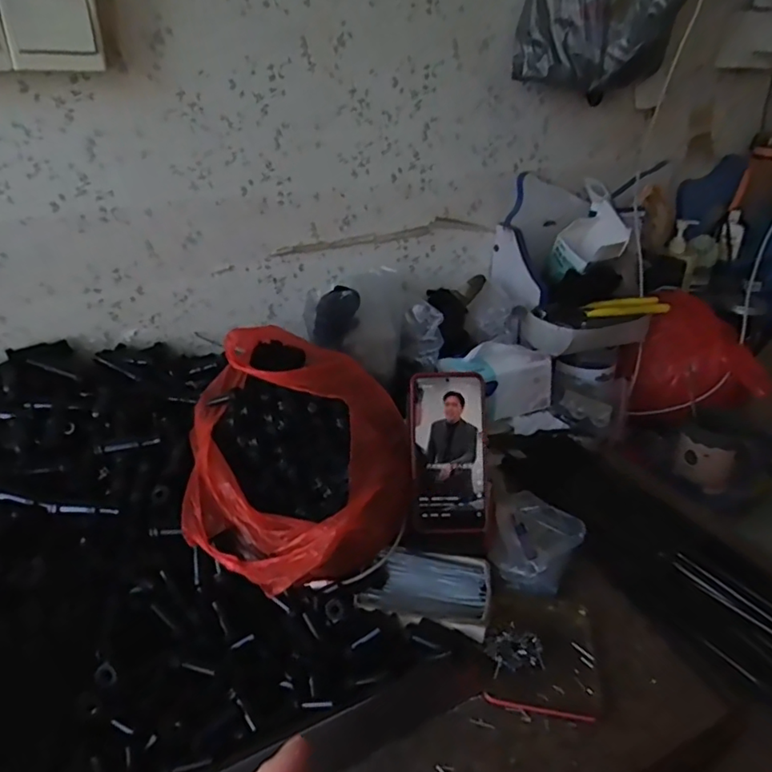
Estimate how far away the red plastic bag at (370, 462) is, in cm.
62.2
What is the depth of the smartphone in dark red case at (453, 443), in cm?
61.4
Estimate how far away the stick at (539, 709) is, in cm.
49.4
